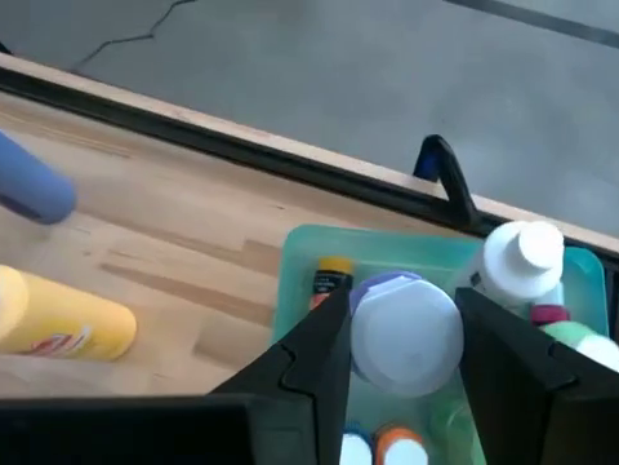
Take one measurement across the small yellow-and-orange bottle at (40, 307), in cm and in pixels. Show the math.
Real span ≈ 5.0 cm
Opposite edges: (37, 355), (43, 278)
Span in the image = √((43 - 37)² + (355 - 278)²) = 77 px
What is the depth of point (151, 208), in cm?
40.2
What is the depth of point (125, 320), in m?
0.345
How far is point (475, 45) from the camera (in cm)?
156.6
